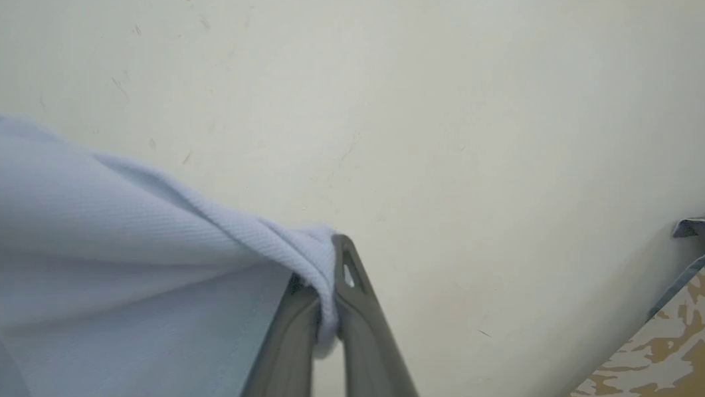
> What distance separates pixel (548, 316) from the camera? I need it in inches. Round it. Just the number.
20
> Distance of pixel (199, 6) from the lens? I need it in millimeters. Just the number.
544
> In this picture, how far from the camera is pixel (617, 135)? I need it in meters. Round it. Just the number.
0.47
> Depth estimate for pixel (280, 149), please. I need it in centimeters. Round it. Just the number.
56
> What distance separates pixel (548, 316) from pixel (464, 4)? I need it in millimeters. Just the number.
484
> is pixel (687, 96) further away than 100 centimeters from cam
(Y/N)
N
